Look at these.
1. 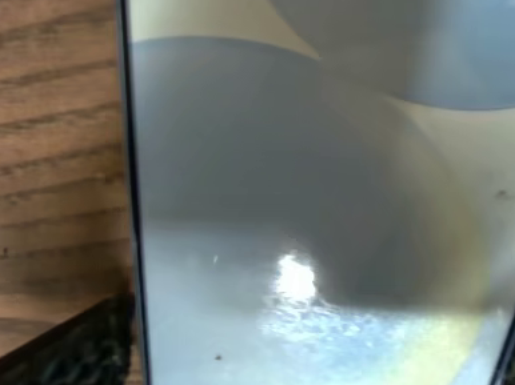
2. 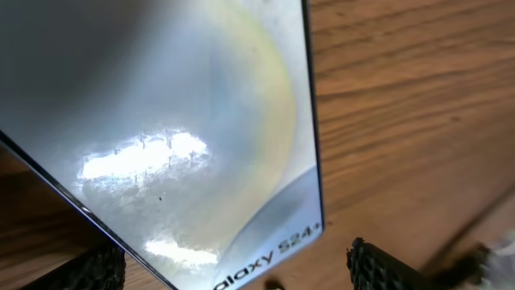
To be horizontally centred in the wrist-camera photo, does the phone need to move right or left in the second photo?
right
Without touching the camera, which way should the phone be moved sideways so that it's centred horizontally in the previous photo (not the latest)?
left
